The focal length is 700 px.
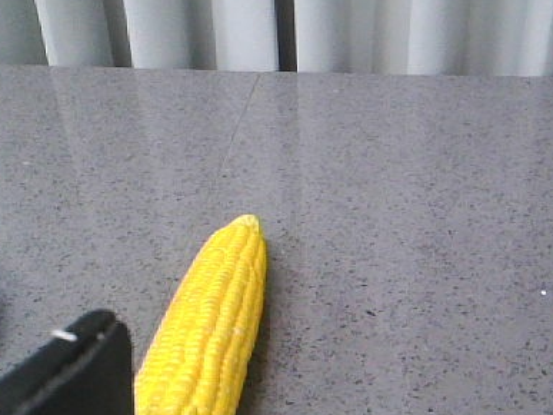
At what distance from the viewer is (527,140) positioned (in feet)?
1.90

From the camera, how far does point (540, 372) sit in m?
0.37

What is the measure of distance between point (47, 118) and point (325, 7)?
28.3 cm

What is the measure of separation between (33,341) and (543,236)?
0.32 metres

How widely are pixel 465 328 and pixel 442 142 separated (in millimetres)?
225

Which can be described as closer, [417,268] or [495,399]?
[495,399]

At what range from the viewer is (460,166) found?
1.800 ft

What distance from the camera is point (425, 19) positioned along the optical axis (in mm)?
682

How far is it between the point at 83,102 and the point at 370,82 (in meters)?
0.28

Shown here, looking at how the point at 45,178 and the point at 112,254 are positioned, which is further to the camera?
the point at 45,178

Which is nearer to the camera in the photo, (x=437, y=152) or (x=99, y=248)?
(x=99, y=248)

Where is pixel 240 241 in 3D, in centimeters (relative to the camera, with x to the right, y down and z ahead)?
(-2.0, 1.9, 41.1)

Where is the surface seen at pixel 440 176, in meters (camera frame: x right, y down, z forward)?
(0.128, -0.024, 0.538)

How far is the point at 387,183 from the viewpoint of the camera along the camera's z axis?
1.745 ft

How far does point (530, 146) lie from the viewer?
1.869ft

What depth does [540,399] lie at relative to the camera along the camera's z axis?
0.35m

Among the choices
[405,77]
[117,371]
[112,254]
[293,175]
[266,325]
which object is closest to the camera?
[117,371]

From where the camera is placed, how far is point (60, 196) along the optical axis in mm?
541

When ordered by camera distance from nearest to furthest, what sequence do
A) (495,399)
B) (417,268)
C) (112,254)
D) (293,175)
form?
(495,399) < (417,268) < (112,254) < (293,175)

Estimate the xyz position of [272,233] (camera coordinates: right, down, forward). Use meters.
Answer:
(-0.003, 0.018, 0.487)

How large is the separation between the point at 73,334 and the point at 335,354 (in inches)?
11.61

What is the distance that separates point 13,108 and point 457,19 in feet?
1.43

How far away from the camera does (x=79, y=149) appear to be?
0.60 meters
